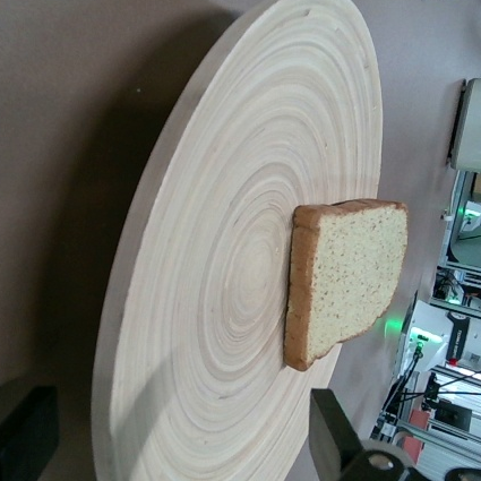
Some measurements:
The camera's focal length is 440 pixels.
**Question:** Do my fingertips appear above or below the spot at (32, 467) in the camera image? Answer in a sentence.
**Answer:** The fingertips appear above the spot at (32, 467) in the camera image.

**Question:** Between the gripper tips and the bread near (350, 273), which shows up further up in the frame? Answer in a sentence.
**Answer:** The bread near (350, 273) is further up in the frame.

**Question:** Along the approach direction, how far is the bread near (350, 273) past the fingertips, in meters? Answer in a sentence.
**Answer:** The bread near (350, 273) lies ahead of the gripper tips, along the gripper axis, by 0.161 meters.

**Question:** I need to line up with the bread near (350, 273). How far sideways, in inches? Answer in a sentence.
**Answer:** The left-right offset of the bread near (350, 273) with respect to the end effector is 4.4 inches to the right.

